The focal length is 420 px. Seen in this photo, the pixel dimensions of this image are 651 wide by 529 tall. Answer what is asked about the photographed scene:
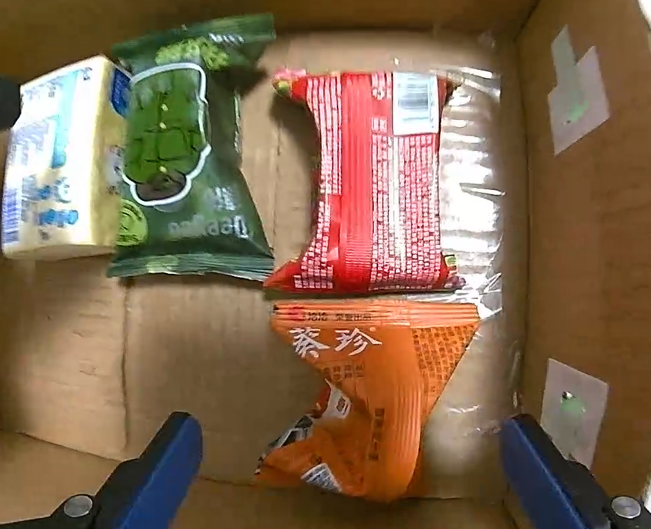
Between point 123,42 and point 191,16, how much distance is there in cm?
4.6

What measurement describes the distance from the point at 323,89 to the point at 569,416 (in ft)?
0.503

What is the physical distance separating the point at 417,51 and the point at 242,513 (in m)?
0.228

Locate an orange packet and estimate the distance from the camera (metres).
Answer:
(374,394), 0.143 metres

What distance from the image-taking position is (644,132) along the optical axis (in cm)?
8.4

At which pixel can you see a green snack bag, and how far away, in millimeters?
[181, 152], 161 millimeters

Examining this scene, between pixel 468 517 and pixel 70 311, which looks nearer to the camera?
pixel 468 517

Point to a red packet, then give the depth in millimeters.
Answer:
(381, 180), 158 millimeters

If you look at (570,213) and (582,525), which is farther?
(570,213)

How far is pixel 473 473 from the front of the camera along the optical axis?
176 mm

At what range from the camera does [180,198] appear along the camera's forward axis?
0.166 meters

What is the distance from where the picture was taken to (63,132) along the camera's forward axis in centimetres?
16.6

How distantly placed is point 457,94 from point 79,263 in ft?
0.722

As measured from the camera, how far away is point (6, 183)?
16.6cm

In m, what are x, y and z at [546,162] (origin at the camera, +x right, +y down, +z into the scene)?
(0.085, -0.042, 0.146)

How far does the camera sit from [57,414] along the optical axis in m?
0.211

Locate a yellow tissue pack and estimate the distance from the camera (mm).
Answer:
(54,166), 166 mm

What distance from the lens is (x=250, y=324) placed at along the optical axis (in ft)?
0.652

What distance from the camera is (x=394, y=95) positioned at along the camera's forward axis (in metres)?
0.161

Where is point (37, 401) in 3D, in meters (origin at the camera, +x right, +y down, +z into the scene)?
(-0.185, 0.081, 0.214)

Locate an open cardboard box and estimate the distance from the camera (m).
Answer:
(600, 221), 0.108 m
